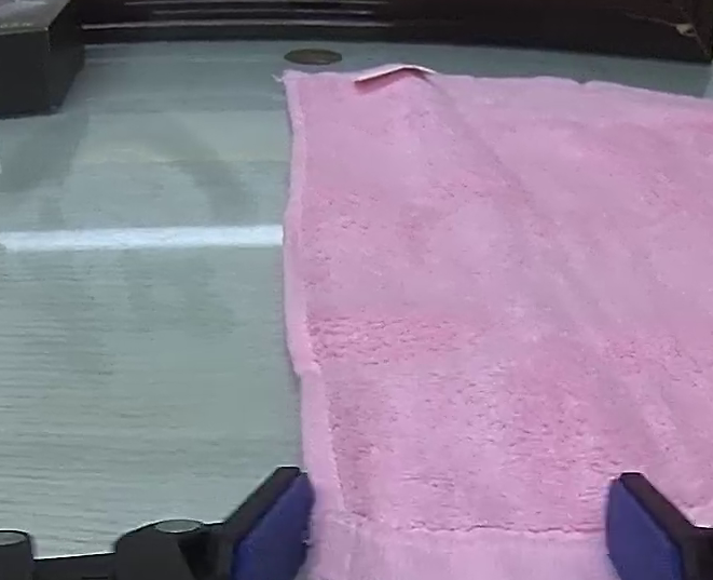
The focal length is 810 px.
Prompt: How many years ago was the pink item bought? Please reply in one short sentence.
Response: The photo can't show when it was bought.

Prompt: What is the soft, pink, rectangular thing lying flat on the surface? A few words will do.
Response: A pink towel

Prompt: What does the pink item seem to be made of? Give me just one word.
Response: Fabric

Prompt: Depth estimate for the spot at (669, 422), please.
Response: 7.5 inches

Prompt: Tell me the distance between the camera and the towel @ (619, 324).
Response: 8.9 inches

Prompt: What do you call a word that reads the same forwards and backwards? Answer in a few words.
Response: A palindrome

